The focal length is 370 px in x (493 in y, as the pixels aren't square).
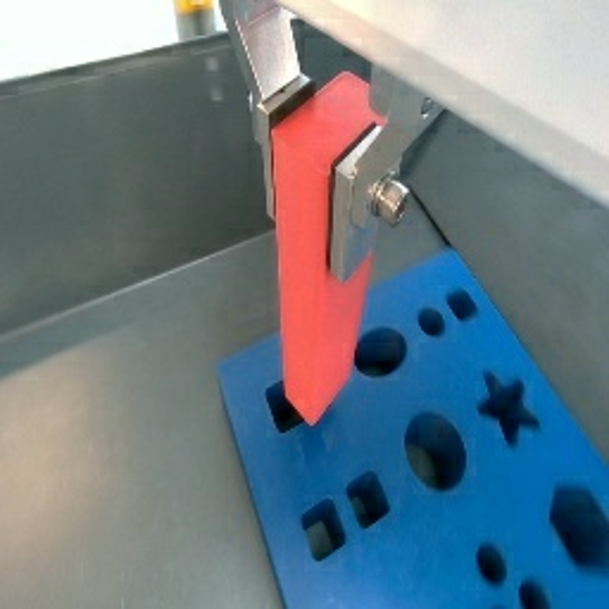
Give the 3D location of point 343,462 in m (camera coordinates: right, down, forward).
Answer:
(0.031, 0.080, 0.250)

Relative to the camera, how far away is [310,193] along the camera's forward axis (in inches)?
4.81

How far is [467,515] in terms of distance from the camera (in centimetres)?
23.9

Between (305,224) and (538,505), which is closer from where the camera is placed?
(305,224)

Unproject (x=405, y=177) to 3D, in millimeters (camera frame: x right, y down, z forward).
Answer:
(133, -118, 456)

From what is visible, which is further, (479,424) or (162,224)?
(162,224)

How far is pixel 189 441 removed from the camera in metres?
0.30

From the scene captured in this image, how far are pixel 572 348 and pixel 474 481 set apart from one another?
6.25 inches

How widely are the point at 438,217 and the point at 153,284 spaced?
315 mm

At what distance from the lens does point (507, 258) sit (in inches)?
14.50

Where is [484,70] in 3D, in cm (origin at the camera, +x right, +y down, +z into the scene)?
(3.3, -3.2, 6.6)

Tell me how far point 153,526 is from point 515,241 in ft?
1.23

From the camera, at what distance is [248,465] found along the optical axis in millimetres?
246

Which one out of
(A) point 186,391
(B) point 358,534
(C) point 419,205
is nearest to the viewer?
(B) point 358,534

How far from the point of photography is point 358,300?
18.3cm

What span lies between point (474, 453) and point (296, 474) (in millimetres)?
126

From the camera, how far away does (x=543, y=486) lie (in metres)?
0.25

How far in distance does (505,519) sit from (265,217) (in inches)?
11.54

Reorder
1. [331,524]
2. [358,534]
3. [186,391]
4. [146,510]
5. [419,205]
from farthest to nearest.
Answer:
[419,205], [186,391], [146,510], [331,524], [358,534]

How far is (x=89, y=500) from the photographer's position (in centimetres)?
27.6

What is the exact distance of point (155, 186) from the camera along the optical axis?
334 millimetres

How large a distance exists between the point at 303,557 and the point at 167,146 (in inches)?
10.55

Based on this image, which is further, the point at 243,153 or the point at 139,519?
the point at 243,153
